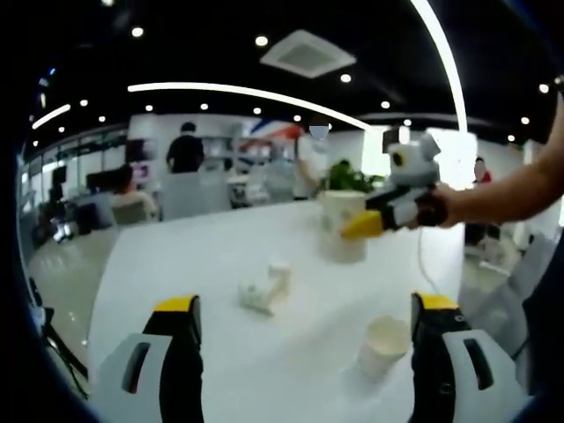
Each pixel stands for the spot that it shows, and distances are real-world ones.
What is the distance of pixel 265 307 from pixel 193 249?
41.0 cm

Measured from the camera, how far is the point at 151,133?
319.2cm

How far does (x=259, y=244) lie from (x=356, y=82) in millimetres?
3829

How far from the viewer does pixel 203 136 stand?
414.5 centimetres

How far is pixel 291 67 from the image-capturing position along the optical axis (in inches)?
78.77

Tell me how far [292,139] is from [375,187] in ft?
18.266

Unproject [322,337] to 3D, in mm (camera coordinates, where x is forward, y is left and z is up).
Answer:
(303, -41, -230)

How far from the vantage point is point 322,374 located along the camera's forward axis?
0.734ft

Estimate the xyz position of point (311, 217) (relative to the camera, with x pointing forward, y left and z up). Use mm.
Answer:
(1080, -59, -1)

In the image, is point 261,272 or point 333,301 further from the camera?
point 261,272

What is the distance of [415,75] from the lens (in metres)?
2.051

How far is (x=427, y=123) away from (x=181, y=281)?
594.4cm

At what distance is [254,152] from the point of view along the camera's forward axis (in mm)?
5143

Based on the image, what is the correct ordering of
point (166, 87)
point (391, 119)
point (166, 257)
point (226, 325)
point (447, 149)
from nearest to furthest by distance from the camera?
point (226, 325)
point (166, 257)
point (166, 87)
point (447, 149)
point (391, 119)

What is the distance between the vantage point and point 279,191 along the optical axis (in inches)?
112.46

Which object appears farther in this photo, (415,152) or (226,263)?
(226,263)

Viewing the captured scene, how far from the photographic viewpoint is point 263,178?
9.106 ft
